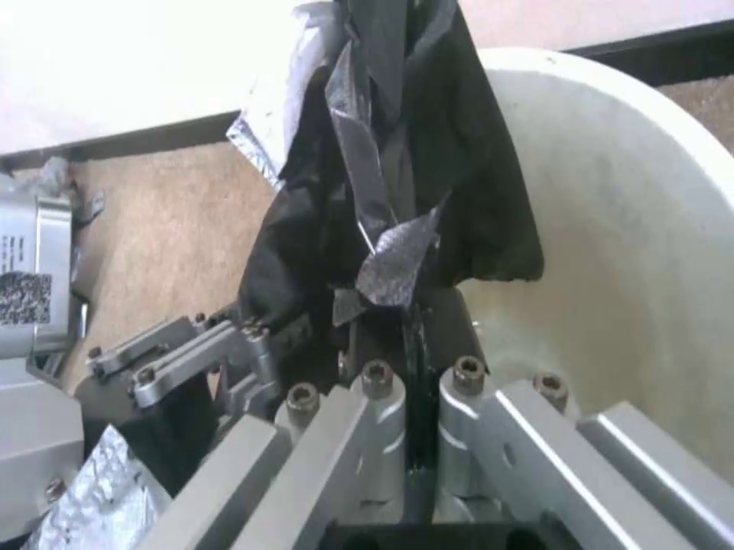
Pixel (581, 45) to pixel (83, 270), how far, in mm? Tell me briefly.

The segment joining pixel (581, 45) and pixel (83, 270) has a length of 1016 mm.

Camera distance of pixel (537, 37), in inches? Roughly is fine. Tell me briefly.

In camera coordinates, pixel (537, 37) has a depth of 19 in.

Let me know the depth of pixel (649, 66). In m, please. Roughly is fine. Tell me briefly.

Relative to the camera, pixel (649, 66) sits at a depth of 0.46 m.

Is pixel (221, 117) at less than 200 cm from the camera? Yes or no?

Yes.

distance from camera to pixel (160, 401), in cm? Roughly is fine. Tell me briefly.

The camera is separated from pixel (160, 401) by 17 cm.

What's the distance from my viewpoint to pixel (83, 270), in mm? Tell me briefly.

Pixel (83, 270) has a depth from the camera of 836 mm.

